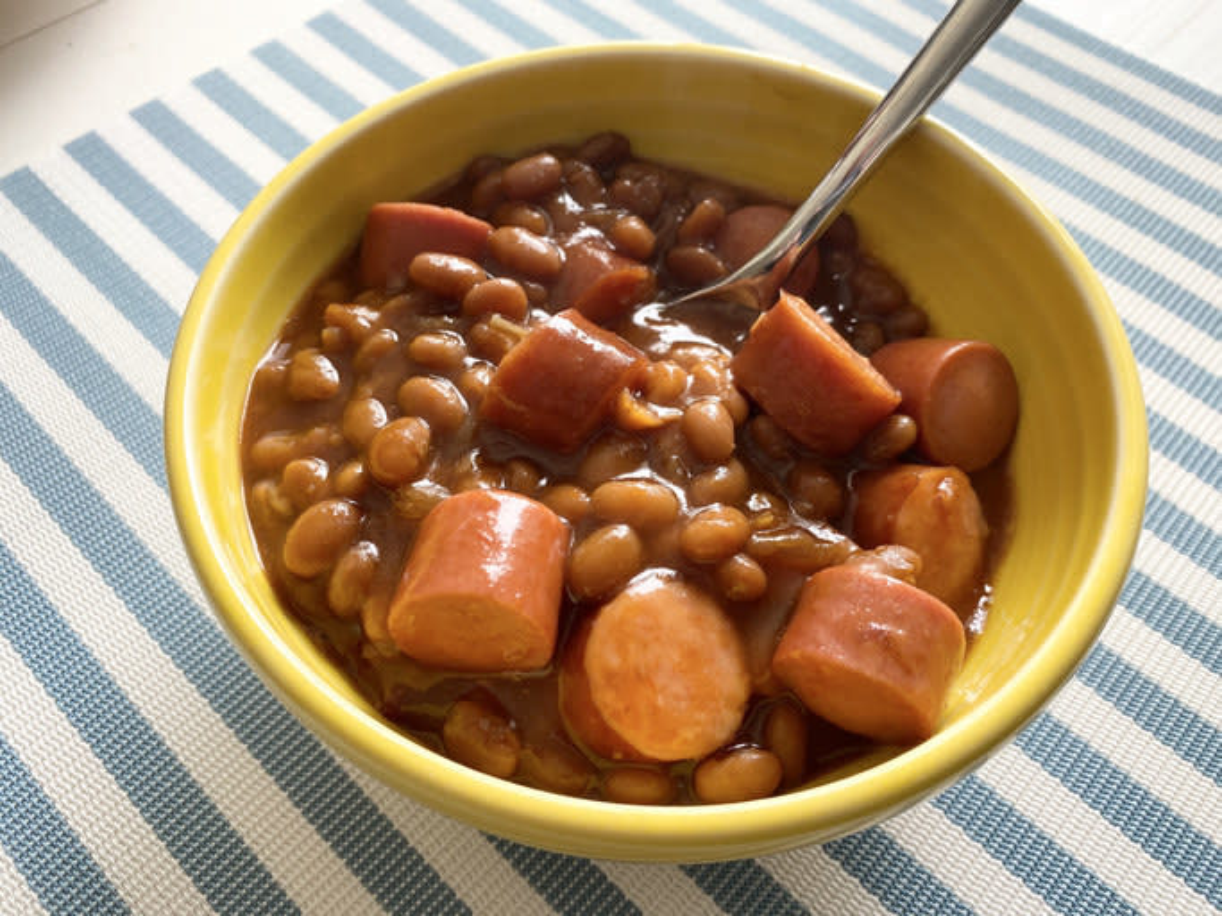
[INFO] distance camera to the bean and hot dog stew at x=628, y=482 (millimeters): 286
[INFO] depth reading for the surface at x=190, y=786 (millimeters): 293
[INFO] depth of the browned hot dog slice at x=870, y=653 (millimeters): 264
